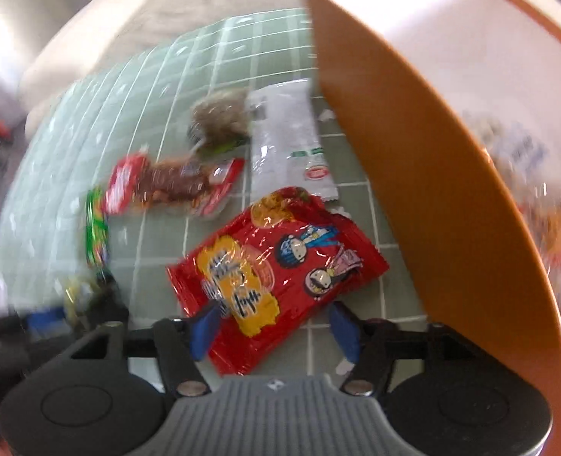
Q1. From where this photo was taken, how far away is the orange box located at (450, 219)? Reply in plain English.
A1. It's about 3.9 inches away.

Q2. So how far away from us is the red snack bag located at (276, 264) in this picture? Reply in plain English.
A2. 5.8 inches from the camera.

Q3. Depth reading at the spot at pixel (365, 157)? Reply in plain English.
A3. It's roughly 7.5 inches from the lens.

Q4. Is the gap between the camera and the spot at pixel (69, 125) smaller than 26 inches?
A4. yes

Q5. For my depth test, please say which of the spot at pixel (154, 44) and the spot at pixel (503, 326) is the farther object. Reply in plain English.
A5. The spot at pixel (154, 44) lies farther out.

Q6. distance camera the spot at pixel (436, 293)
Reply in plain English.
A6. Close to 5.3 inches.

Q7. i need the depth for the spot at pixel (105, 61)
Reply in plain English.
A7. Maybe 17.6 inches.

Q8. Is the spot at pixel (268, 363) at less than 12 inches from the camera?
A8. yes

